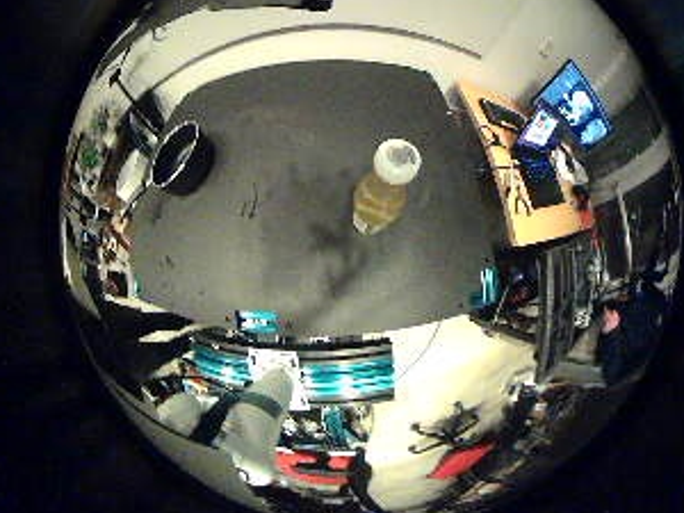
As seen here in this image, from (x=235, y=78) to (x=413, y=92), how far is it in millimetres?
741

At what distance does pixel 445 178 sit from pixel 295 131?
43.0cm

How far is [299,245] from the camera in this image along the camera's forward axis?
1.194 ft

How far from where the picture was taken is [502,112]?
1.240 ft

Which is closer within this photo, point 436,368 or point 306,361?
point 306,361

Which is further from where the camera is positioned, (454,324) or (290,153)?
(454,324)

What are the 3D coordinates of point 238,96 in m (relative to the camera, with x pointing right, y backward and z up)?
(-0.401, -0.407, 0.532)

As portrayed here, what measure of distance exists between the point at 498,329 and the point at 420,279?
776mm

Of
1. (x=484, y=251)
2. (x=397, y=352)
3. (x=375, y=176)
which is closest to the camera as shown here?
(x=375, y=176)

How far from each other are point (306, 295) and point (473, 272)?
376 mm

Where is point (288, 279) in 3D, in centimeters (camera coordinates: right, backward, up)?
(-10.9, -35.8, -4.9)

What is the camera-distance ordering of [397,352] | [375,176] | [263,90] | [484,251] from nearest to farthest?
[375,176]
[484,251]
[263,90]
[397,352]

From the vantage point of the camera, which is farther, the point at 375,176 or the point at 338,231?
the point at 338,231

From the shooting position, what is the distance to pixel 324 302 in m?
0.352

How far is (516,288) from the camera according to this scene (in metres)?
0.923

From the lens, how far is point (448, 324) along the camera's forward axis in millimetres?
1083

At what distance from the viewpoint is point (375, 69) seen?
16.83 inches

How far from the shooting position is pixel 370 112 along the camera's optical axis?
0.398m

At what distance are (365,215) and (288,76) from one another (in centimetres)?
67.1

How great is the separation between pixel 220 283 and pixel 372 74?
2.748 feet

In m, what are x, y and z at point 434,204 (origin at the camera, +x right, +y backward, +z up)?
(0.220, -0.367, 0.118)

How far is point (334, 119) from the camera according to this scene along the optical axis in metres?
0.395

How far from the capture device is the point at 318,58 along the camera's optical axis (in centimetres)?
42.3
